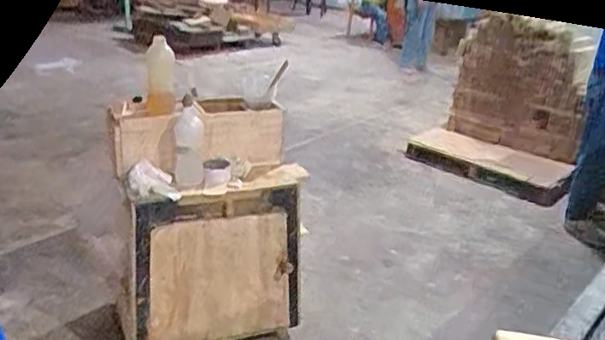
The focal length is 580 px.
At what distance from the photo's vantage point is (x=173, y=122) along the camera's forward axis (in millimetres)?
1542

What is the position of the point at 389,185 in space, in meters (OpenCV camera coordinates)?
(0.414, 0.075, 2.749)

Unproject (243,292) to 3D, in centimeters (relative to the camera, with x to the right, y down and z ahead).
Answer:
(-17.3, 36.3, 170.6)

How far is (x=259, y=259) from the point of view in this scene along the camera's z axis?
1.662 metres

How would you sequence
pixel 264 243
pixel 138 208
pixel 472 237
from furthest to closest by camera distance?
1. pixel 472 237
2. pixel 264 243
3. pixel 138 208

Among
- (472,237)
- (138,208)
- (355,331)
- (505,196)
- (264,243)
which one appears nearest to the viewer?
(138,208)

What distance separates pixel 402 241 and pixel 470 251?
27.8cm

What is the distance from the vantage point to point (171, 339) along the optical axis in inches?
65.49

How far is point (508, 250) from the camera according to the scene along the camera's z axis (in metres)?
2.502

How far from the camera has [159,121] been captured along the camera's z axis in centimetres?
153.2

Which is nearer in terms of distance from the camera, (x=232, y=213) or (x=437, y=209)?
(x=232, y=213)

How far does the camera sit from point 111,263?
1.610 m

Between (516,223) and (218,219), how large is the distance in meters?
1.594

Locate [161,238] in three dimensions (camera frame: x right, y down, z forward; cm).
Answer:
(-37.6, 18.4, 153.9)

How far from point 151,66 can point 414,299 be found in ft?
4.036

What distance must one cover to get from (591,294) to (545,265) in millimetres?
1382

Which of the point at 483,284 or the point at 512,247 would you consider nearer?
the point at 483,284

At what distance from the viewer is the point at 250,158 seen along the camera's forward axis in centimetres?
159.8

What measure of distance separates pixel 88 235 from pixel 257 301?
0.527 metres

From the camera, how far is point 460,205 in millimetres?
2490

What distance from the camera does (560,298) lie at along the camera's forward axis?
2.135 m

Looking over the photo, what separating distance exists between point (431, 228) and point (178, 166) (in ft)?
4.574

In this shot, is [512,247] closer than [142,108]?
No
